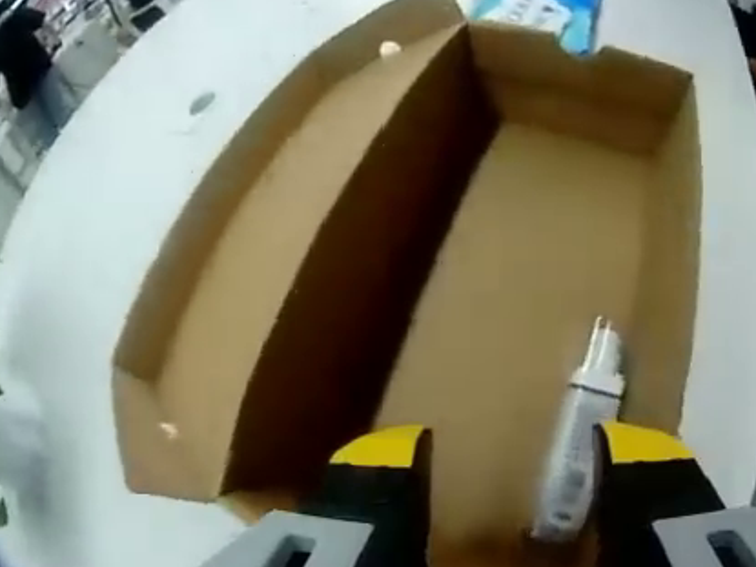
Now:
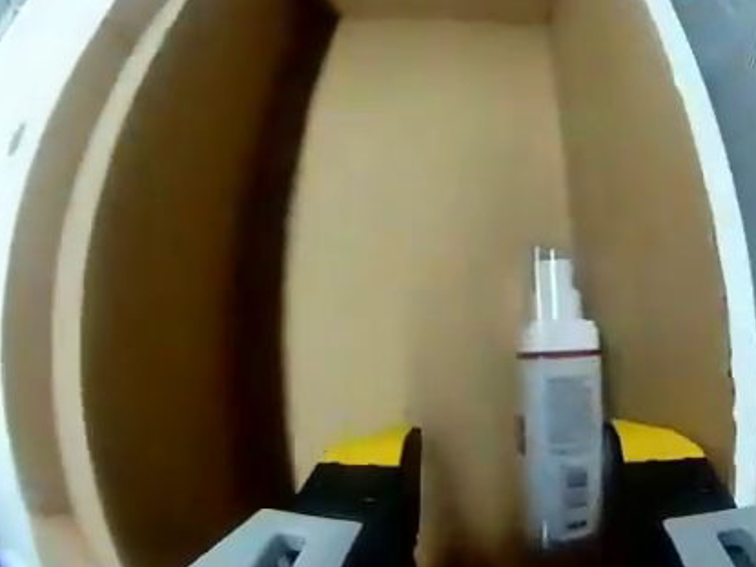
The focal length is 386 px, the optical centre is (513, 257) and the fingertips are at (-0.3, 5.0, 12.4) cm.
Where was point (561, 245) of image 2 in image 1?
[619, 322]
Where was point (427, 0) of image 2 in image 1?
[566, 123]
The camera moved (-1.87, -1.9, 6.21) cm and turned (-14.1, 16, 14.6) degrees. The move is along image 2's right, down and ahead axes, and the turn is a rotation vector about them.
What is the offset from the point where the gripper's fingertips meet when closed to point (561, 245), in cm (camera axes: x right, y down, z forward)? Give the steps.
Match in image 1: (619, 322)
Lens distortion: too large to triangulate
Depth: about 16.8 cm
Right of the camera = (x - centre x) * depth / focal length = (561 - 513) * 16.8 / 386 = 2.1 cm
Down from the camera = (y - centre y) * depth / focal length = (245 - 257) * 16.8 / 386 = -0.5 cm
From the fingertips = (right, down, depth) - fingertips = (2.1, -0.5, 16.8) - (-0.3, 5.0, 12.4) = (2.4, -5.5, 4.4) cm
Between the fingers? no
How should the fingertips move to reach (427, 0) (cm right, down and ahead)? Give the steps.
Match in image 1: (566, 123)
Lens distortion: too large to triangulate
Depth: about 17.4 cm
Right of the camera: about -4.7 cm
Down from the camera: about -14.0 cm
From the fingertips = (right, down, depth) - fingertips = (-4.7, -14.0, 17.4) - (-0.3, 5.0, 12.4) = (-4.4, -19.0, 5.0) cm
Between the fingers? no
